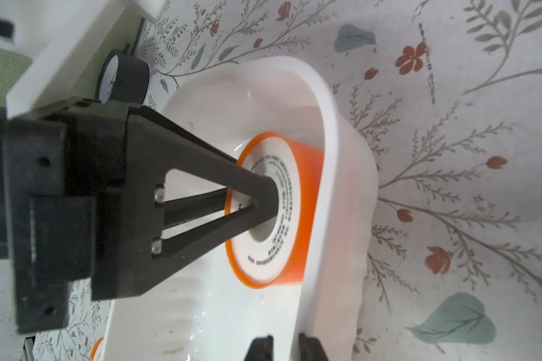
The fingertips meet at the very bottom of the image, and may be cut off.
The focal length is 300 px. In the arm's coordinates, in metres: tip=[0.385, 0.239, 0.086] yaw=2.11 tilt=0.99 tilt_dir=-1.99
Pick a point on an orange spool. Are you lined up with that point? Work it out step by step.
Orange spool: at (307, 156)
Where the gripper would land if it went straight down: (382, 332)
Offset right in the picture: about -0.011 m
Offset up in the picture: about 0.077 m
Picture right, in the arm's axes = (cos(yaw), sin(yaw)) = (cos(2.11), sin(2.11)) = (-0.513, 0.858)
Picture up, in the arm's axes = (-sin(yaw), cos(yaw)) = (-0.858, -0.513)
Move = offset right * picture right + offset up * picture up = -0.011 * (-0.513, 0.858) + 0.077 * (-0.858, -0.513) = (-0.060, -0.049) m
New position = tip + move = (0.385, 0.239) + (-0.060, -0.049) = (0.325, 0.190) m
Distance to move = sqrt((-0.060)^2 + (-0.049)^2) = 0.077 m
Lined up (within 0.02 m)? 0.077 >= 0.02, so no
